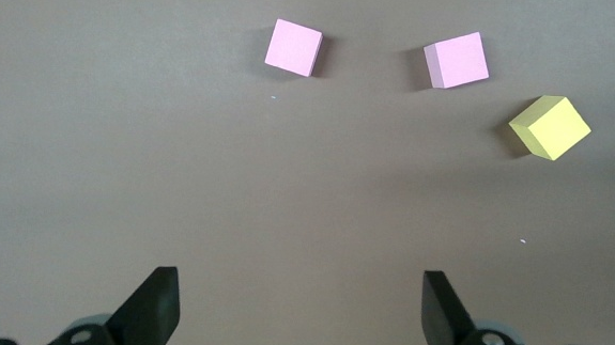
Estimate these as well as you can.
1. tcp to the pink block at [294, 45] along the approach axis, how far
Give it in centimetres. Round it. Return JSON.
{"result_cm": 38}
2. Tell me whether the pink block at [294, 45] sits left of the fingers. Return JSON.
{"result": true}
